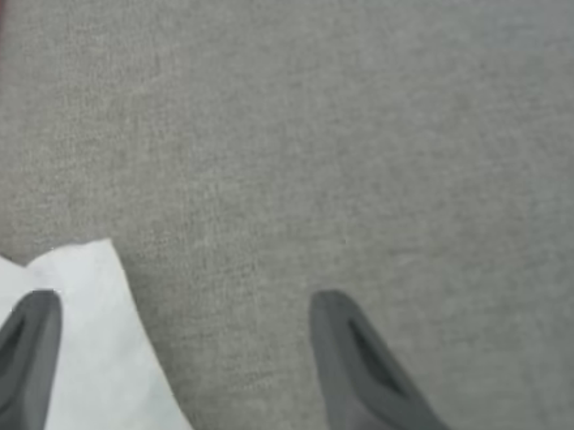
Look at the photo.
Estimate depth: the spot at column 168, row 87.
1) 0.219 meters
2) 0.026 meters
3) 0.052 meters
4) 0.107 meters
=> 1
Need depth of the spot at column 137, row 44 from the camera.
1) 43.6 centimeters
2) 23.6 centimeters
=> 2
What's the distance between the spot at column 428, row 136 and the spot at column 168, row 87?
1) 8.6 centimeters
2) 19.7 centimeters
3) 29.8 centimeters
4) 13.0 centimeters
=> 1
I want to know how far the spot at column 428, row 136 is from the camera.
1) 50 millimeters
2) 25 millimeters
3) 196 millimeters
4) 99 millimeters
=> 3
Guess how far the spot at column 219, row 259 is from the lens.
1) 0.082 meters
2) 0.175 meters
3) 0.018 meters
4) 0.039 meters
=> 2
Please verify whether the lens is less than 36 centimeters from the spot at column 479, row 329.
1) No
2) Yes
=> 2
